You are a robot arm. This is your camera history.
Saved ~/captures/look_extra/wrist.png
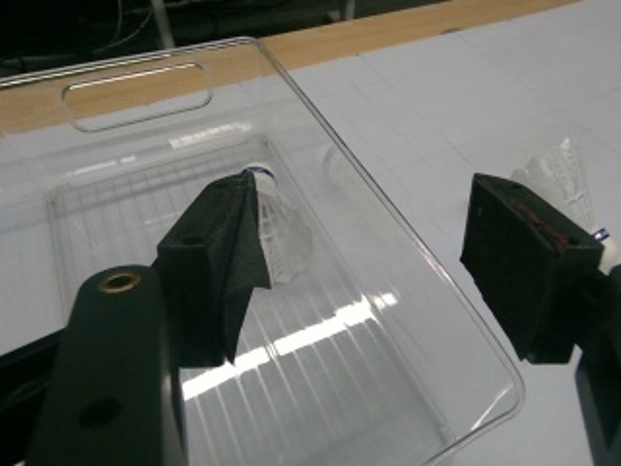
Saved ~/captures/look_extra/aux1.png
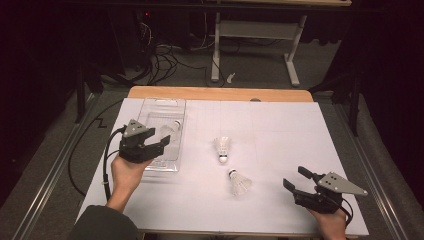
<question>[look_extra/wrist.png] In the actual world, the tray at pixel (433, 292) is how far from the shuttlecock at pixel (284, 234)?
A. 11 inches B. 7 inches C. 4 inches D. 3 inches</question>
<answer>C</answer>
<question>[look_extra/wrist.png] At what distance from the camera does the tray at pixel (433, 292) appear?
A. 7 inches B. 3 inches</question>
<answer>A</answer>
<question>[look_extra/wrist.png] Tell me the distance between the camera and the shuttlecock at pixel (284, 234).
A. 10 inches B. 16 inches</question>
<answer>A</answer>
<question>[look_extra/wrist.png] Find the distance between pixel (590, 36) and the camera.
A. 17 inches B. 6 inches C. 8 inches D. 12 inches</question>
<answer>A</answer>
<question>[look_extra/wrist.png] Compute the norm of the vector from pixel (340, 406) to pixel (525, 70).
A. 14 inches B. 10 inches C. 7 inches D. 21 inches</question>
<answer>A</answer>
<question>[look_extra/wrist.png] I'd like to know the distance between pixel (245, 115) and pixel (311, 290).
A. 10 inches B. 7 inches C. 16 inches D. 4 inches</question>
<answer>B</answer>
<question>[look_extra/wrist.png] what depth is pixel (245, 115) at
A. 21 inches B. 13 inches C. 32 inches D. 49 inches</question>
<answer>B</answer>
